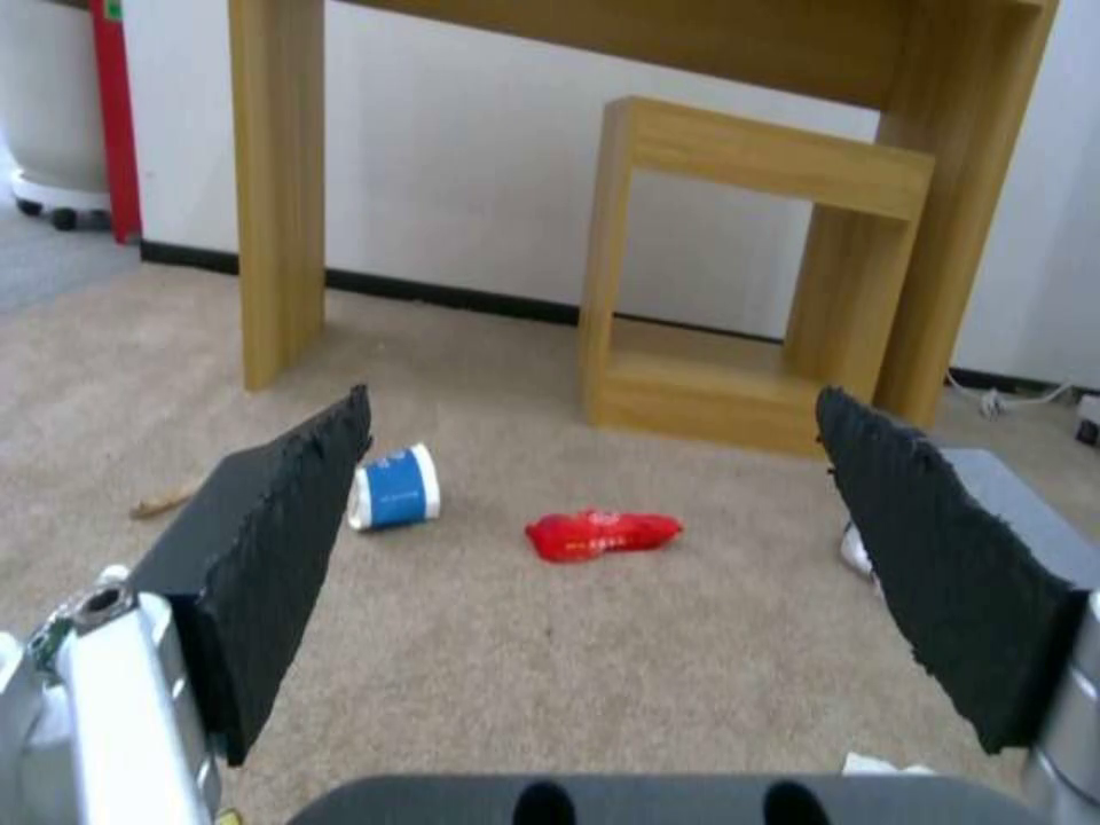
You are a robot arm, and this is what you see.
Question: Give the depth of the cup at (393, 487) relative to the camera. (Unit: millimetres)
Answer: 737 millimetres

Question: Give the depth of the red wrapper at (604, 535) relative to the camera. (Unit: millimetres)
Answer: 765 millimetres

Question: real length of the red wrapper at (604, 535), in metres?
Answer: 0.22 metres

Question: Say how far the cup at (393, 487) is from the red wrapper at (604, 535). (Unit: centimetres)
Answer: 29 centimetres

